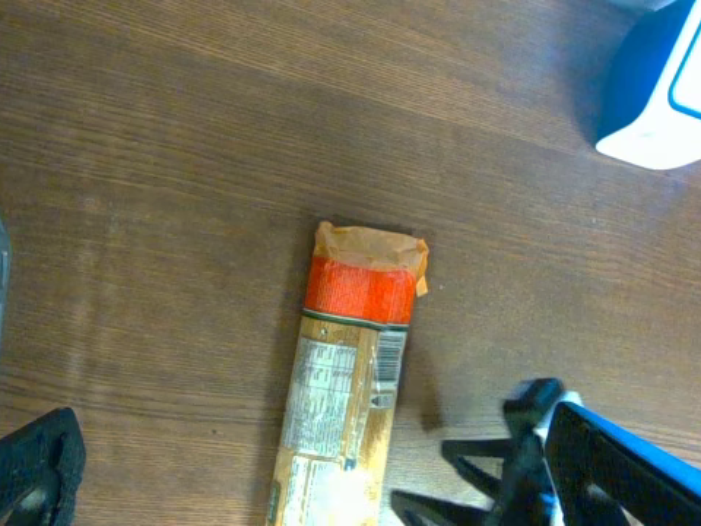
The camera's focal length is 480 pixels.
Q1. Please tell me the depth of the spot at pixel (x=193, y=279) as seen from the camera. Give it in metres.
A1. 0.345 m

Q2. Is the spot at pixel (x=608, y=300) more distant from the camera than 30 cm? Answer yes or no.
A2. yes

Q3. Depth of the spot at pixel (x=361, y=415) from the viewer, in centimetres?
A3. 34.9 cm

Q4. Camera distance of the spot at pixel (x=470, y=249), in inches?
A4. 16.3 in

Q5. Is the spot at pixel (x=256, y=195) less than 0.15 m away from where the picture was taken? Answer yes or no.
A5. no

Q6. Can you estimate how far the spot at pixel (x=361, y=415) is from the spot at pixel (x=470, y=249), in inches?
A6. 6.6 in

